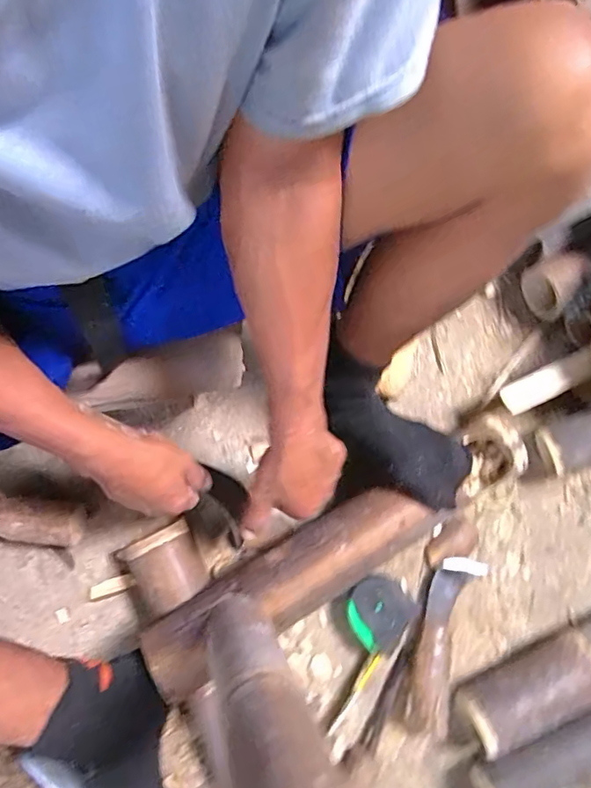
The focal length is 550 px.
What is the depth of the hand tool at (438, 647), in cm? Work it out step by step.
Edges: (463, 557), (418, 733)
Real size across the line of sight ≈ 21.8 cm
Size in pixels = √((463 − 418)² + (733 − 557)²) = 182 px
Depth = focal length × real size / size in pixels = 550 × 21.8 / 182 = 65.9 cm
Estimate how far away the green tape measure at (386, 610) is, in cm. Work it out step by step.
Edges: (353, 586), (399, 644)
Real size across the line of sight ≈ 8.9 cm
Size in pixels = √((399 − 353)² + (644 − 586)²) = 74 px
Depth = focal length × real size / size in pixels = 550 × 8.9 / 74 = 66.1 cm
